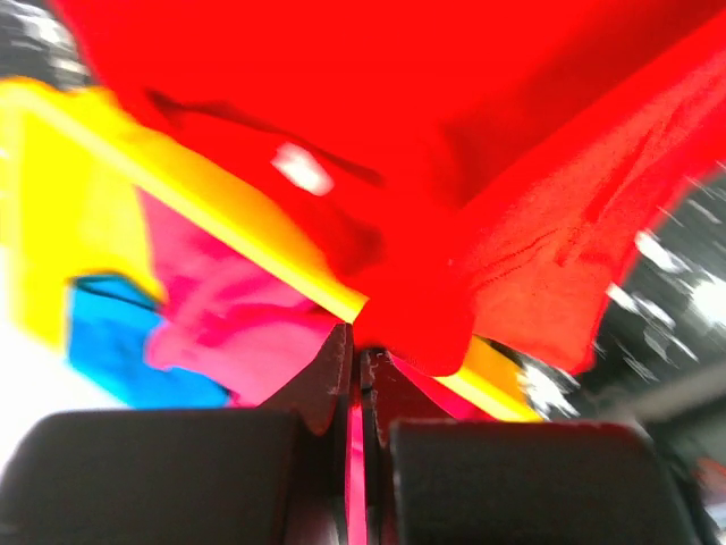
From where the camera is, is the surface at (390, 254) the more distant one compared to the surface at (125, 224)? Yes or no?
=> no
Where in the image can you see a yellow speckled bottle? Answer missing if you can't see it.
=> missing
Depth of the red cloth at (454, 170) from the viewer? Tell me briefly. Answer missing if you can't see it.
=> The depth of the red cloth at (454, 170) is 9.5 inches.
